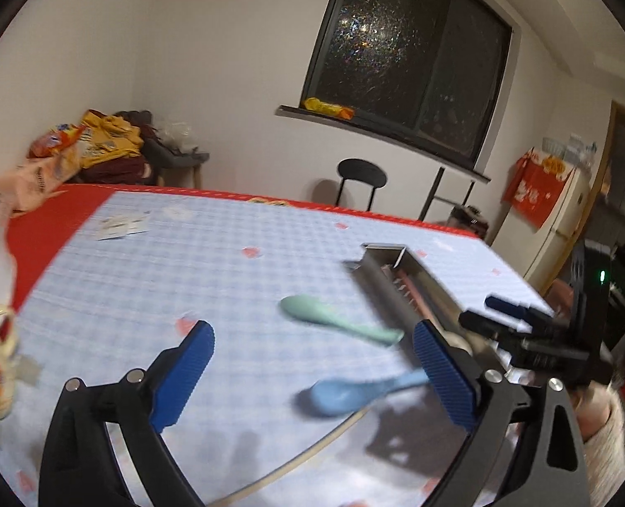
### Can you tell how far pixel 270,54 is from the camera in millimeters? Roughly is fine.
903 millimeters.

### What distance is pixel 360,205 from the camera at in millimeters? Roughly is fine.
1430 millimeters.

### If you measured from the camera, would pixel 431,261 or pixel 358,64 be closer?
Pixel 431,261.

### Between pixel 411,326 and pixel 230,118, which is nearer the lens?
Pixel 411,326.

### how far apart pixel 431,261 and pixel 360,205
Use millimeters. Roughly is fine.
973 millimeters.

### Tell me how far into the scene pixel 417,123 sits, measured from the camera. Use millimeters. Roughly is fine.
1357 millimeters.

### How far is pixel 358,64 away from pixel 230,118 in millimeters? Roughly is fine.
749 millimeters.

